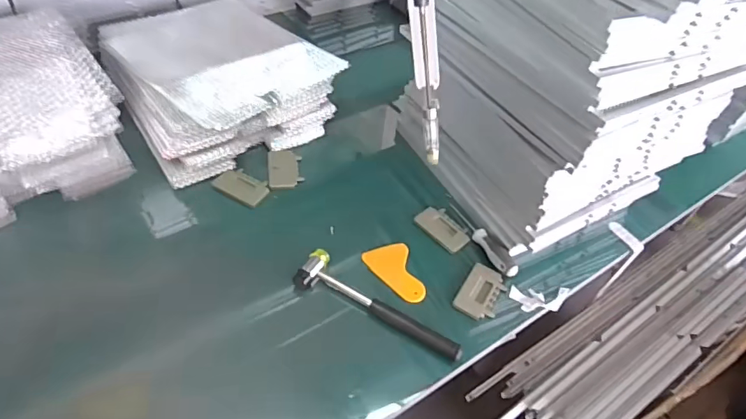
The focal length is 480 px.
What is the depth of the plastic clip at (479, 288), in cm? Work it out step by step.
Opposite edges: (495, 271), (468, 316)
Real size ≈ 7.5 cm
Size in the image = √((495 − 468)² + (316 − 271)²) = 52 px
Distance = focal length × real size ÷ size in the image = 480 × 7.5 ÷ 52 = 69.2 cm
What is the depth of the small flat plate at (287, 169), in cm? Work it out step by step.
Opposite edges: (285, 150), (285, 188)
Real size ≈ 6.5 cm
Size in the image = 188 − 150 = 38 px
Distance = focal length × real size ÷ size in the image = 480 × 6.5 ÷ 38 = 82.1 cm
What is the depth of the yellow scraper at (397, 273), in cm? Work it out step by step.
Opposite edges: (387, 245), (412, 303)
Real size ≈ 9.4 cm
Size in the image = √((412 − 387)² + (303 − 245)²) = 63 px
Distance = focal length × real size ÷ size in the image = 480 × 9.4 ÷ 63 = 71.6 cm
